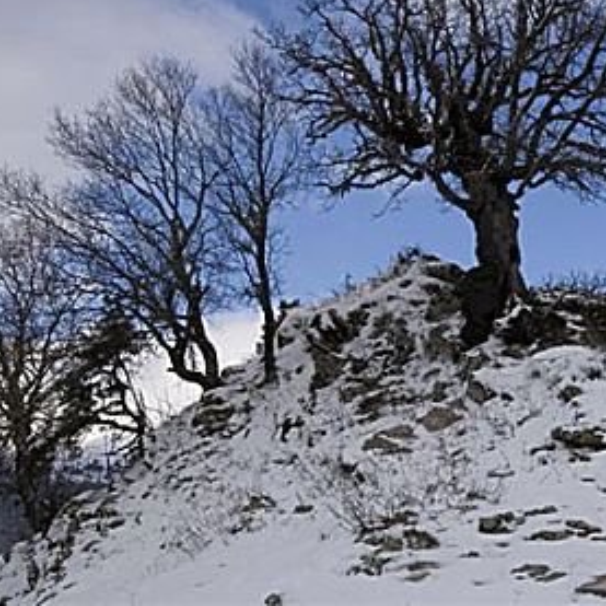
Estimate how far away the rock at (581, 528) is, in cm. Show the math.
Edge pixels: (565, 520), (602, 533)
Real size: about 36.2 cm
Size in the image = sqrt((602 - 565)^2 + (533 - 520)^2) = 39 px
Focal length: about 930 px
Depth = focal length * real size / size in the image = 930 * 36.2 / 39 = 863.2 cm
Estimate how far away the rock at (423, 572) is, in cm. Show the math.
Edge pixels: (406, 567), (439, 567)
Real size: about 28.4 cm
Size in the image = 439 - 406 = 33 px
Depth = focal length * real size / size in the image = 930 * 28.4 / 33 = 800.4 cm
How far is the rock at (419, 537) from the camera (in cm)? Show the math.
Edge pixels: (404, 539), (437, 539)
Real size: about 31.2 cm
Size in the image = 437 - 404 = 33 px
Depth = focal length * real size / size in the image = 930 * 31.2 / 33 = 879.3 cm
